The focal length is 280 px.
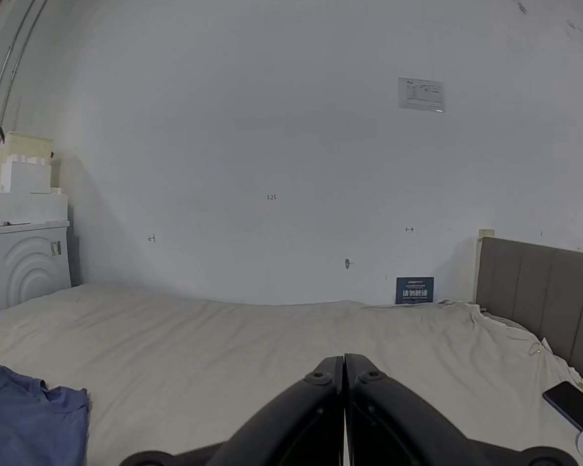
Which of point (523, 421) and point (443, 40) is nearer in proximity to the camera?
point (523, 421)

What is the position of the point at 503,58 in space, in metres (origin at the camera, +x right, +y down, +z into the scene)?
(1.069, -0.963, 0.989)

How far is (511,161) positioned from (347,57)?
95.1cm

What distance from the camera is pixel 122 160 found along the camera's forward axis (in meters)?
1.373

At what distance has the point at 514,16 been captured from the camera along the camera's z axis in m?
0.937

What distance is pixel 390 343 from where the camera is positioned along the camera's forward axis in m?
0.747

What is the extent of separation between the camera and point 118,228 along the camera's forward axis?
1.396 m

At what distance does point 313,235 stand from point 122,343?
855mm

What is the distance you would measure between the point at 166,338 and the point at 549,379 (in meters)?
1.048

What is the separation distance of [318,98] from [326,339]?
100.7 centimetres

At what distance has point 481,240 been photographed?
1002mm

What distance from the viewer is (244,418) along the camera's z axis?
459mm

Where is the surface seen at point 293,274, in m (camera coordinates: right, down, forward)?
(0.009, 0.186, 1.238)

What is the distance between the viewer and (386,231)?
1.162 metres

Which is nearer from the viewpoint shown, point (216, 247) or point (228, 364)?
point (228, 364)

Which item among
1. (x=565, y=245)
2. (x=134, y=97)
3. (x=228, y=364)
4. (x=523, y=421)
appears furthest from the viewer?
(x=134, y=97)

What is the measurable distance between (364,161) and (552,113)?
3.737ft

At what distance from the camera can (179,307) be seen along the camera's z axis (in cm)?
111.0

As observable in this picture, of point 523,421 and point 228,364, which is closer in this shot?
point 523,421

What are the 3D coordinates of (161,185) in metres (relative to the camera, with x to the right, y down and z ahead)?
(-0.665, -0.238, 1.331)

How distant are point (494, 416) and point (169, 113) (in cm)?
170.2

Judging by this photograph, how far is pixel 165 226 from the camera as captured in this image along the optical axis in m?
1.338

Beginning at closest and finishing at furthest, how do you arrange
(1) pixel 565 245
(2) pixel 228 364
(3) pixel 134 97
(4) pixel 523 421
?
(4) pixel 523 421
(2) pixel 228 364
(1) pixel 565 245
(3) pixel 134 97
